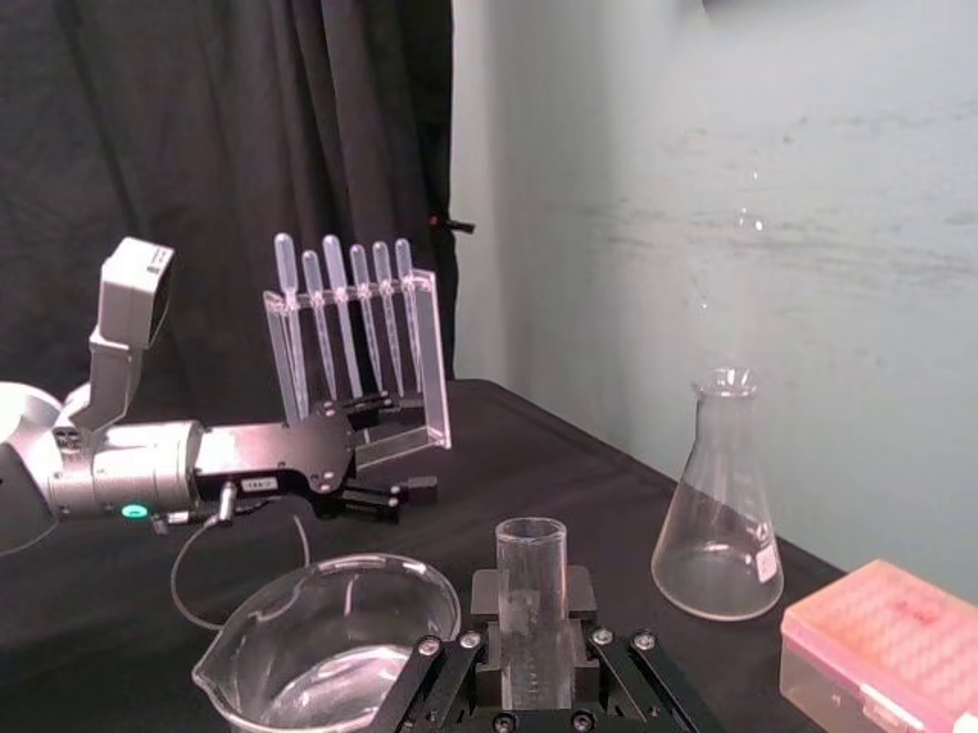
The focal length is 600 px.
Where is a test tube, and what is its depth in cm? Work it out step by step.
Pixel: (524, 655)
Endpoints: (500, 614), (567, 612)
Span in pixels = sqrt((567 - 500)^2 + (614 - 612)^2) = 67 px
Actual span ≈ 1.7 cm
Depth = focal length * actual span / span in pixels = 600 * 1.7 / 67 = 15.2 cm
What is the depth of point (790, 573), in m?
0.42
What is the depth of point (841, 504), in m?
0.70
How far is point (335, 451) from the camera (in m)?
0.39
